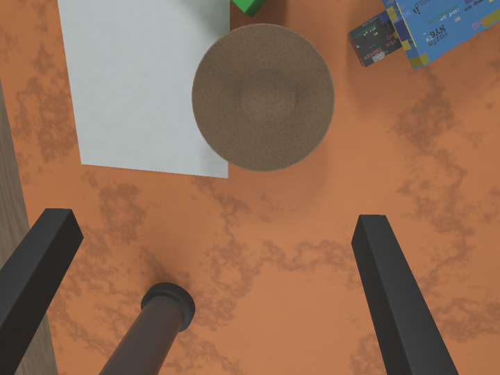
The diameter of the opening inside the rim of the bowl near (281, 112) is 15.8 centimeters.
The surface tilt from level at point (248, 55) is 50 degrees.
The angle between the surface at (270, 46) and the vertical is 39 degrees.
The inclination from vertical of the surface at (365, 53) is 90 degrees.
